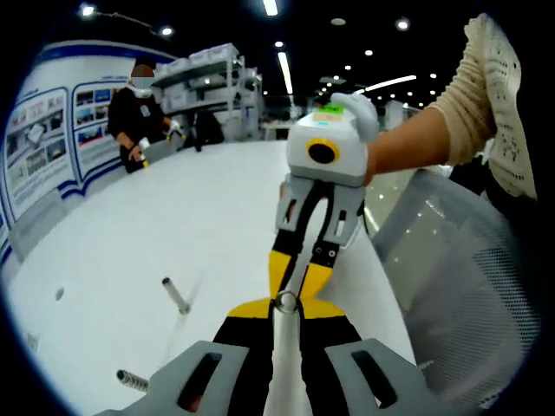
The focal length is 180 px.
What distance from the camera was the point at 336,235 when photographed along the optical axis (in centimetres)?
17.5

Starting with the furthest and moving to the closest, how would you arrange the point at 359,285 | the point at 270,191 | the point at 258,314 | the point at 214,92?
1. the point at 214,92
2. the point at 270,191
3. the point at 359,285
4. the point at 258,314

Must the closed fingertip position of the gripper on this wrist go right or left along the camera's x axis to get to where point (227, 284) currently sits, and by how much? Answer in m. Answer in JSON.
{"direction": "left", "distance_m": 0.076}

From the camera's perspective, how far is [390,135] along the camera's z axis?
214 millimetres

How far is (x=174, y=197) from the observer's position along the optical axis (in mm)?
498

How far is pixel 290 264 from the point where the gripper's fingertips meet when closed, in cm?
4.9

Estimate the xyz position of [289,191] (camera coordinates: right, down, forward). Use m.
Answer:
(0.009, -0.020, 0.186)

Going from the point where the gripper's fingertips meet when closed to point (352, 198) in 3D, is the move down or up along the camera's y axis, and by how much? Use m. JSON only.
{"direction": "up", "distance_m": 0.071}

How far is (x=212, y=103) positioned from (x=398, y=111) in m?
5.95

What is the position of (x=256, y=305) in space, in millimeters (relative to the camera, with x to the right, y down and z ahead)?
(-14, 53, 94)

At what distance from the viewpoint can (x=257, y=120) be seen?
10.090ft

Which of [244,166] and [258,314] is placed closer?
[258,314]

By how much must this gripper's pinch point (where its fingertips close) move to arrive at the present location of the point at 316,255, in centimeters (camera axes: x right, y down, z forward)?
(2.8, -2.1, 4.2)

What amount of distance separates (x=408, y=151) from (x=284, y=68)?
5484 mm

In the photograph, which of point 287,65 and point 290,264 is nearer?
point 290,264

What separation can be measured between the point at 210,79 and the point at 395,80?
4.91m

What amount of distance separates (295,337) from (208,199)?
0.41m

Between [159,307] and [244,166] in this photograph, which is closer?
[159,307]

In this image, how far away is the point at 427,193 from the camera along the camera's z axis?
0.715 feet

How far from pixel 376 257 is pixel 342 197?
0.542 ft

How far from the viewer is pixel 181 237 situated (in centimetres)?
32.5

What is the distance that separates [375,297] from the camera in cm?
20.1

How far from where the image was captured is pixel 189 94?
80.65 inches

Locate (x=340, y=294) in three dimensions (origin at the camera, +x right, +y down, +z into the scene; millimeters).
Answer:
(78, 107, 214)

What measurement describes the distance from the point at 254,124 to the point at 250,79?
2.849ft

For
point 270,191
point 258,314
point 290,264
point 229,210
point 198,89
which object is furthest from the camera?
point 198,89

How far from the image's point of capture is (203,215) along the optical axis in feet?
1.31
